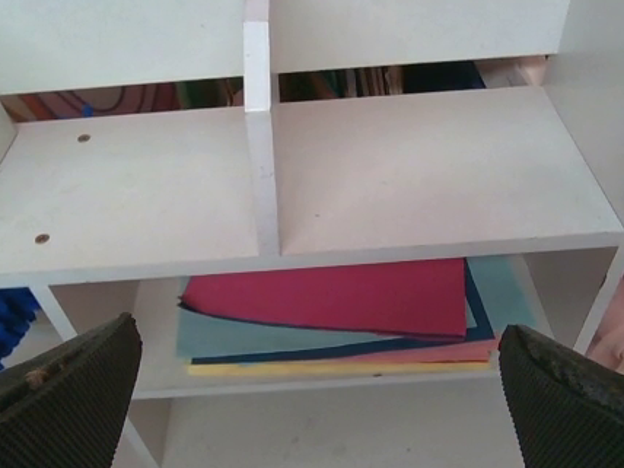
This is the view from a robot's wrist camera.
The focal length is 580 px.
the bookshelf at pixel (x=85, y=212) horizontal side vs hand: Left
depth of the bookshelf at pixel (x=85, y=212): 33.4 cm
